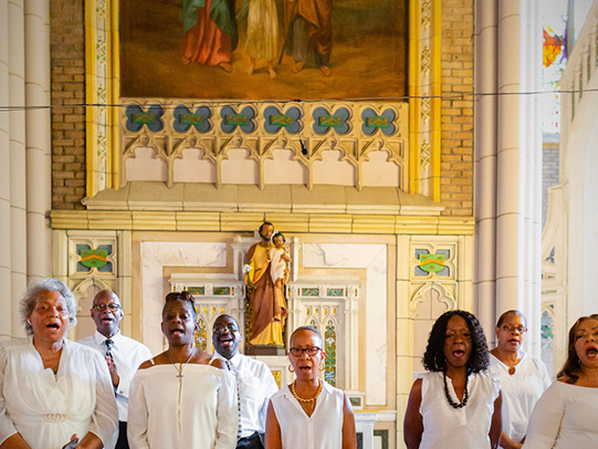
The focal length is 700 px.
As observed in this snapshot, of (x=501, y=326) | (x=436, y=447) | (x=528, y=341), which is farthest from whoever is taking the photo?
(x=528, y=341)

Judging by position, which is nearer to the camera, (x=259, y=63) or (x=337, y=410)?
(x=337, y=410)

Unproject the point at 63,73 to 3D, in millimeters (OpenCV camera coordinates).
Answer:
(-2271, -1449, 6868)

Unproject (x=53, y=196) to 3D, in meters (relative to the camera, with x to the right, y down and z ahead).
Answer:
(-2.36, -0.27, 6.76)

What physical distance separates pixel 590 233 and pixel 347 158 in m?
2.69

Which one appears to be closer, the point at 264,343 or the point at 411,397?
the point at 411,397

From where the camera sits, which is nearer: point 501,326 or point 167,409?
point 167,409

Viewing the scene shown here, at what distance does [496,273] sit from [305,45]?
2903mm

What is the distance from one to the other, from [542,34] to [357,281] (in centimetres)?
319

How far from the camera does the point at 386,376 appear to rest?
6.68m

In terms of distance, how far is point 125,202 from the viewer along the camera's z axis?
22.1ft

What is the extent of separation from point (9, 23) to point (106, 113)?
1.14m

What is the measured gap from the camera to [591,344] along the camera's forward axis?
2.84 meters

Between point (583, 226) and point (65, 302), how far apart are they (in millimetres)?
5864

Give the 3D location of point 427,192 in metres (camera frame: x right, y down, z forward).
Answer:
(1.26, -0.31, 6.97)

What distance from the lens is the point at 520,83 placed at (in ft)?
22.2

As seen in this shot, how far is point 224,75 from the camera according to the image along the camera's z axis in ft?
23.1

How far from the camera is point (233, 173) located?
6958 mm

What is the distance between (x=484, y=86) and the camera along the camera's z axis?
6.90m

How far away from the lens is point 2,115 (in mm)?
6384

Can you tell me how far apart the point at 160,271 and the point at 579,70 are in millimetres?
4838

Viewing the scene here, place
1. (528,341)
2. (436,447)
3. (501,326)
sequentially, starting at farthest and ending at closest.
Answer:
(528,341) → (501,326) → (436,447)

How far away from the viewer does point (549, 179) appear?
25.1ft
